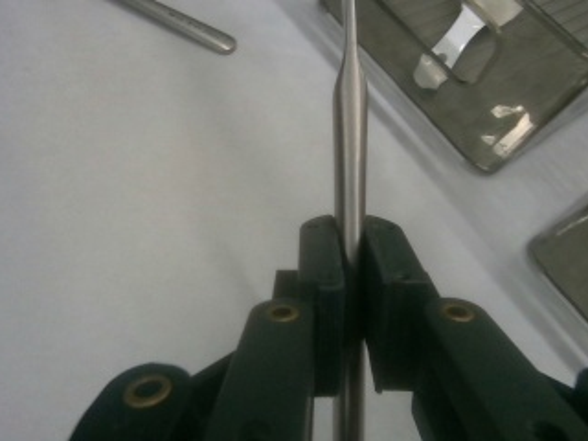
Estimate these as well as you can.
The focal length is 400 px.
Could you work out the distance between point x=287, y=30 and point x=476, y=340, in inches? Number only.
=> 8.4
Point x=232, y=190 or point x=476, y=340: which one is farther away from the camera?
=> point x=232, y=190
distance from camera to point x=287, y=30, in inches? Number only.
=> 8.9
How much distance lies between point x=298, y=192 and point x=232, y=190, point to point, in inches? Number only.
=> 1.2
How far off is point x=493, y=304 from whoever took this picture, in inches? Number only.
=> 6.7
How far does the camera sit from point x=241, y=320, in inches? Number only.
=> 6.0
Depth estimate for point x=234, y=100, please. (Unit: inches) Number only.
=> 7.8
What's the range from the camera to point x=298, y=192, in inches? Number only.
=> 7.1
